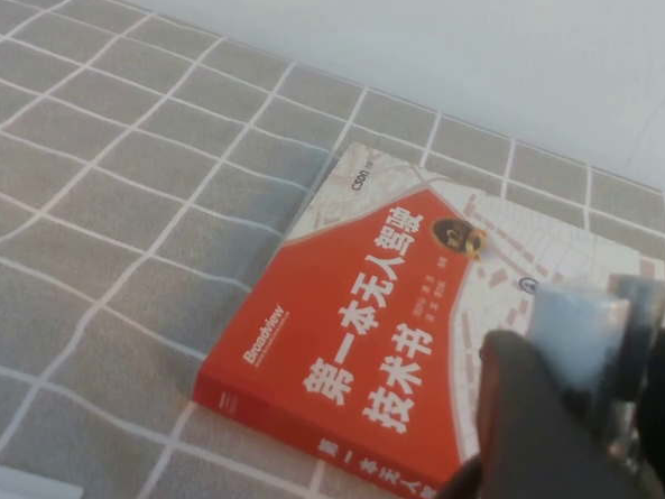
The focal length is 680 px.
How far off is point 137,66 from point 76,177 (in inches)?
4.43

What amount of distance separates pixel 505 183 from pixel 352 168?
0.351 feet

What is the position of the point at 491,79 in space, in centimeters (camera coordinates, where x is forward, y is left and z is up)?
(42.5, -9.9, 10.6)

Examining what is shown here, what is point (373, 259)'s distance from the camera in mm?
288

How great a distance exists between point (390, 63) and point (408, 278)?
0.199 meters

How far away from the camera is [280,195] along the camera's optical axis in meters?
0.332

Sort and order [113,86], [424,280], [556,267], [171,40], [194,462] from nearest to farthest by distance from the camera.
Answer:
1. [194,462]
2. [424,280]
3. [556,267]
4. [113,86]
5. [171,40]

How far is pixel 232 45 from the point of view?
438 millimetres

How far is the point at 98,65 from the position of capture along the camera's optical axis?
38.3cm

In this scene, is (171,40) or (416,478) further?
(171,40)

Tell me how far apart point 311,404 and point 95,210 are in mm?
135

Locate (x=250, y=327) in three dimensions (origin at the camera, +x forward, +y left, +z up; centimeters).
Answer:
(24.4, 3.0, -2.8)

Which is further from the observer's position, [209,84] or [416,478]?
[209,84]

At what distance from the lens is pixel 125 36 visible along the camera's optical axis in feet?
1.362

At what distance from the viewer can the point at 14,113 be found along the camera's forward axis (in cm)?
33.2

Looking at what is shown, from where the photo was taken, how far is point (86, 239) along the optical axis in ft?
0.914

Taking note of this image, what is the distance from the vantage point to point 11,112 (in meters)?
0.332

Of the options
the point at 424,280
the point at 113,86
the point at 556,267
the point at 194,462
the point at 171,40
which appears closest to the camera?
the point at 194,462

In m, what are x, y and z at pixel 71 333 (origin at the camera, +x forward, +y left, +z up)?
(0.242, 0.093, -0.030)

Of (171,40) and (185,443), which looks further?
(171,40)

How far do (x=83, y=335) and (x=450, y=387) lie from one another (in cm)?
13.3

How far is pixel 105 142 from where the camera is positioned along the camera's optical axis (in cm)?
33.1

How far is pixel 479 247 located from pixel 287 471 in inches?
5.71
